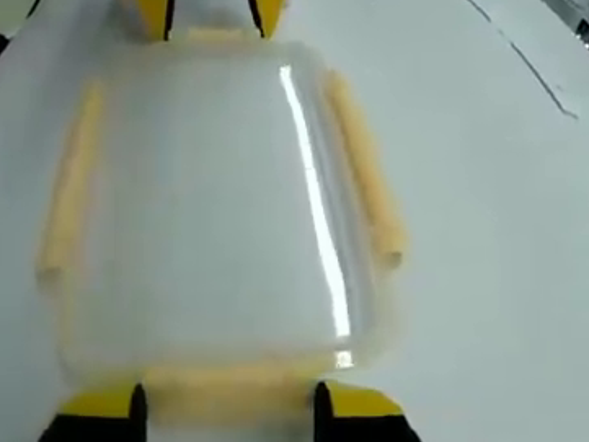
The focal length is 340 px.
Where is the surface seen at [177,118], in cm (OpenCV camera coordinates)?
(-6.2, -5.7, 17.5)

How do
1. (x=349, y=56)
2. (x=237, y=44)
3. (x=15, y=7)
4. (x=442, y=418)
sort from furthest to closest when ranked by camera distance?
1. (x=15, y=7)
2. (x=349, y=56)
3. (x=237, y=44)
4. (x=442, y=418)

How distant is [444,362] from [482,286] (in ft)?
0.159

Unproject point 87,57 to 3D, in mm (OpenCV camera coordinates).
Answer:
(-144, -124, 198)

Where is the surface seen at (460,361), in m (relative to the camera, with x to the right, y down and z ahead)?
(0.082, 0.064, 0.141)

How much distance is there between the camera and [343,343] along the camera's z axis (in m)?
0.135

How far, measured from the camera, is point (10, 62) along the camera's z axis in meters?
0.190

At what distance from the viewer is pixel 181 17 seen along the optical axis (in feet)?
0.773

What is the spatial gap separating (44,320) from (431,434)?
0.582ft

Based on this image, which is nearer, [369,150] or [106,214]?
[106,214]

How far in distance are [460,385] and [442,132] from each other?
0.155 metres

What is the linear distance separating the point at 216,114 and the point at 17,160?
12.1 cm

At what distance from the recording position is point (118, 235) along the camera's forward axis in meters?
0.138

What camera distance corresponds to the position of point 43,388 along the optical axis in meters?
0.100

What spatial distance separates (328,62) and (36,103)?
20.3 centimetres

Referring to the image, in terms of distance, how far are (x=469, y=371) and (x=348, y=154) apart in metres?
0.125

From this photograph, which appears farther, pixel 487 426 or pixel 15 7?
pixel 15 7

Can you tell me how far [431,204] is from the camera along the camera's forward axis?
0.592ft

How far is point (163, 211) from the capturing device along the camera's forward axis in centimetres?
14.7

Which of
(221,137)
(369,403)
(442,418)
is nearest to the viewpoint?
(369,403)

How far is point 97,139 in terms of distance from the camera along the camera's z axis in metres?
0.159

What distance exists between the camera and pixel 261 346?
12.8cm

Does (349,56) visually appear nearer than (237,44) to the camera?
No
